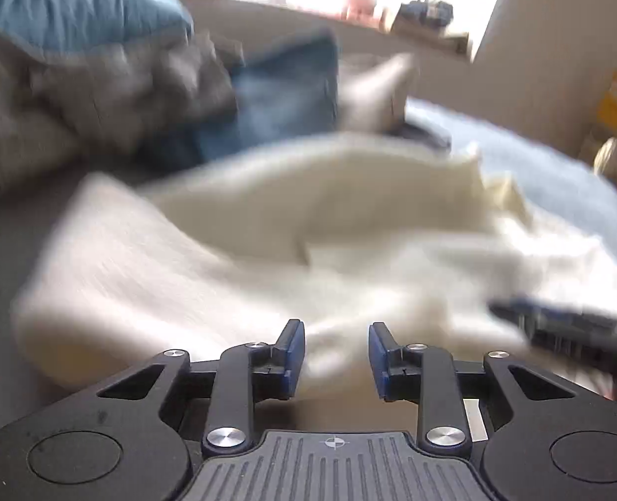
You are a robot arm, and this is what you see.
**whats closer to the camera the surface at [44, 232] or the surface at [466, 236]**
The surface at [44, 232]

**Need to know the nearer one: the surface at [83, 398] or the surface at [135, 33].**
The surface at [83, 398]

**Need depth of the surface at [478, 73] from the camera. Give it in cm.**
136.5 centimeters

